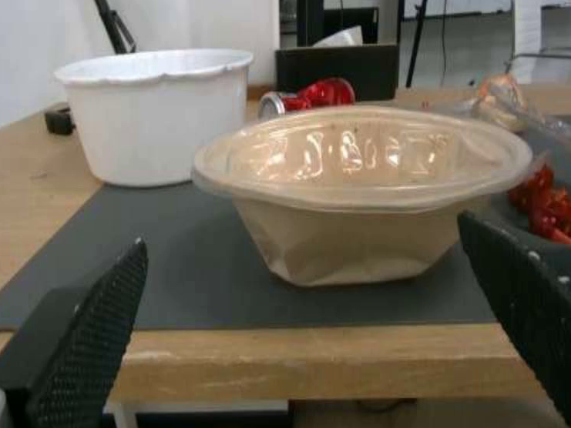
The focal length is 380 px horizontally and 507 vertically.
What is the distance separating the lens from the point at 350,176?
0.301m

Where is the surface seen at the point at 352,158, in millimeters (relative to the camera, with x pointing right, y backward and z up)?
(53, -302, 34)

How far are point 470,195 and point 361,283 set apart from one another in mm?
88

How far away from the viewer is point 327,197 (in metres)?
0.186

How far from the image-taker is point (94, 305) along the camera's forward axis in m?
0.084

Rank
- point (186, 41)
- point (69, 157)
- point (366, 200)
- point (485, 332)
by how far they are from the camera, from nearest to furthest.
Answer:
point (366, 200) → point (485, 332) → point (69, 157) → point (186, 41)

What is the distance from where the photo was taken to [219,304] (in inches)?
9.65

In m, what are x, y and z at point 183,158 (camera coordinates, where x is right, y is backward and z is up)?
(-0.108, -0.391, 0.044)

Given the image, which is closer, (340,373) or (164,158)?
(340,373)

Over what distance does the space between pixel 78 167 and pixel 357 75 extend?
0.483 meters

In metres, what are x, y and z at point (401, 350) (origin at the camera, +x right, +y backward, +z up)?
(0.064, -0.211, -0.057)

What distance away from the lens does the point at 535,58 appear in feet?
6.683

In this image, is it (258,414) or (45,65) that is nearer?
(45,65)

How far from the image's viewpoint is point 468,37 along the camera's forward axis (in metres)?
2.700

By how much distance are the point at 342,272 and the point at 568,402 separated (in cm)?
16.0

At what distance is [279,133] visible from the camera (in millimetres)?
298

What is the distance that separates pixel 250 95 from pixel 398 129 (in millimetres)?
505

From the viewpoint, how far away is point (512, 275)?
0.316 feet

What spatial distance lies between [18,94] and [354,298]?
0.862m

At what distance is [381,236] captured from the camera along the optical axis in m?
0.217

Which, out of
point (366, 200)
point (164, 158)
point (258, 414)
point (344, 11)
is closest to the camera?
point (366, 200)

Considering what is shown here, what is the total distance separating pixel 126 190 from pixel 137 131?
0.184 ft
